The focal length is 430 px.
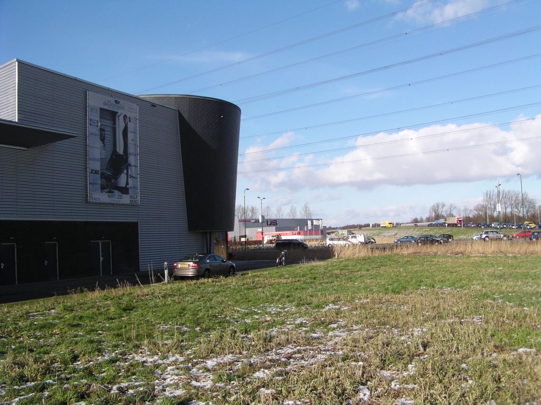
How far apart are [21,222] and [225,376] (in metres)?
19.9

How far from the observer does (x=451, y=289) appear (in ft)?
47.7

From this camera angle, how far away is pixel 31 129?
19.6 meters

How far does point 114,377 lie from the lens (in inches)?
263

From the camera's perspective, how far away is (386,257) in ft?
113

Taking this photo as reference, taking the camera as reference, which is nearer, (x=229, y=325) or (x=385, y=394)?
(x=385, y=394)

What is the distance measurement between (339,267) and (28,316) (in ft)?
59.0

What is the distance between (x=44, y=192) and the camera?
23125 millimetres

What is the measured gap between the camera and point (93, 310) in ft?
41.2

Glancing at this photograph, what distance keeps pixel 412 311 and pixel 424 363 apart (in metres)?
4.31

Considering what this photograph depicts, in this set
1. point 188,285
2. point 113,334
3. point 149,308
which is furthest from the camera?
point 188,285

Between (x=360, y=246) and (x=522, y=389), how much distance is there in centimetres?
3417

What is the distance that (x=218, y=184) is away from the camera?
34.8 meters

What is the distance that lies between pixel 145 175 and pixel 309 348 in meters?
24.2

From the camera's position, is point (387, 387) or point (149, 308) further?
point (149, 308)

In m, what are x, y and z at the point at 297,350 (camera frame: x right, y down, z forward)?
(0.51, 2.76, 7.92)

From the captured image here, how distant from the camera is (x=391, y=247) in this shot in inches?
1636

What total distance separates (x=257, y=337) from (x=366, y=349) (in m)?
2.25

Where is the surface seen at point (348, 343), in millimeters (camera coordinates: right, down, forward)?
(1489, 2691, 8148)

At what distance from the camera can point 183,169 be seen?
3312 centimetres

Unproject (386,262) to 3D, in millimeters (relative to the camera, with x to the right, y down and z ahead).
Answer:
(7911, 4108, 28953)

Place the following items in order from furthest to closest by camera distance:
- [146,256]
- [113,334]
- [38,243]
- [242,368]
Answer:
[146,256], [38,243], [113,334], [242,368]

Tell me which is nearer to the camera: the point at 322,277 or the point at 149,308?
the point at 149,308
